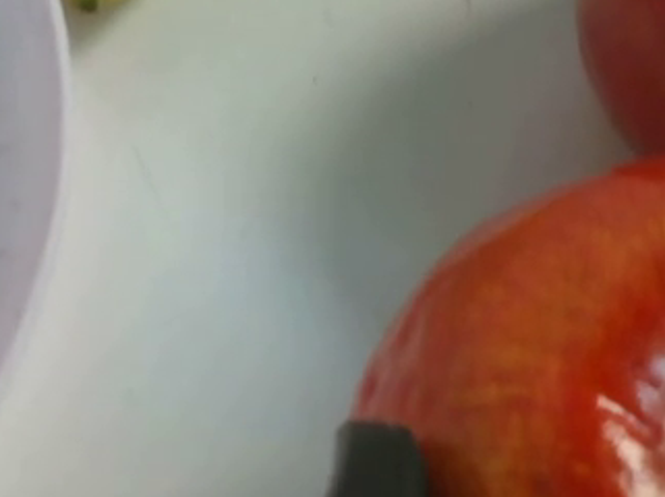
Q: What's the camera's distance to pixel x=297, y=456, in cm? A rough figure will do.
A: 18 cm
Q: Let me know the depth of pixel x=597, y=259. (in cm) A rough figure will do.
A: 11 cm
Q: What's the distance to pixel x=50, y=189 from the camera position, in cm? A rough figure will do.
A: 19 cm
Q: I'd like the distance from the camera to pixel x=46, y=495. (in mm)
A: 180 mm
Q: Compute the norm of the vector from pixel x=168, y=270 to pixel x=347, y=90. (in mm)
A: 43 mm
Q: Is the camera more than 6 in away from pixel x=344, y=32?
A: yes
